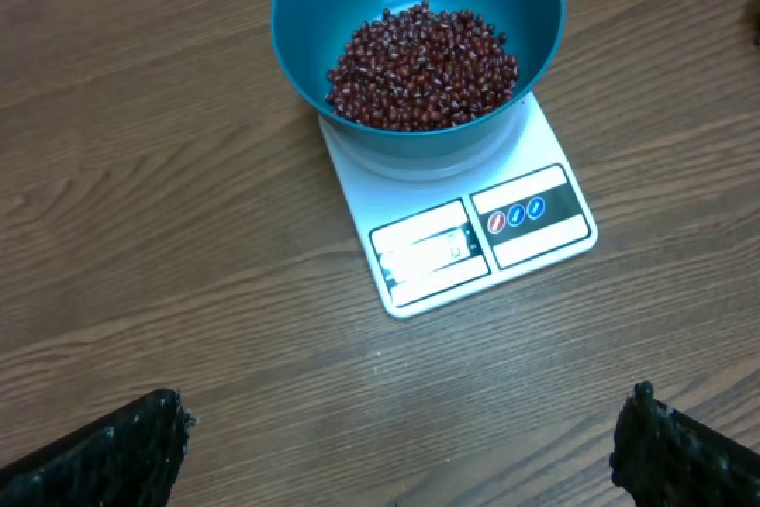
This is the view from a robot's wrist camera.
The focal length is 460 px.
Determine whether the round blue bowl @ [314, 23] or the white scale @ [470, 227] is closer to the gripper's fingertip. -> the white scale
